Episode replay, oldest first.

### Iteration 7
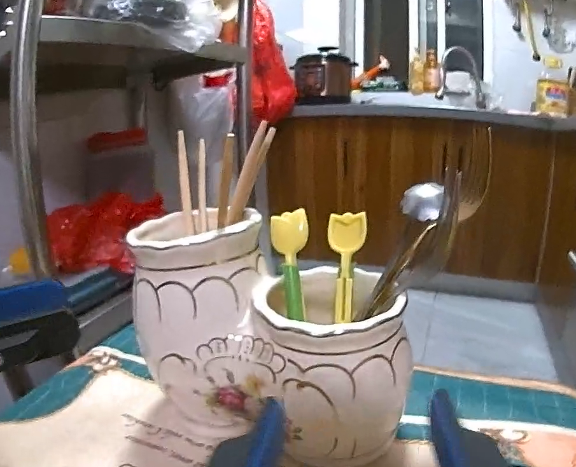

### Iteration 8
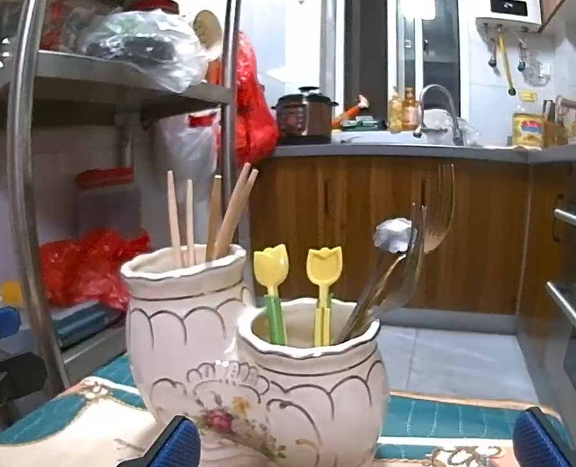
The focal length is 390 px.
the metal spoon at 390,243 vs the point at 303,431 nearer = point at 303,431
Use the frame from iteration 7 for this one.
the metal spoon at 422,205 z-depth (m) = 0.20
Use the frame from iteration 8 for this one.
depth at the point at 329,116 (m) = 1.80
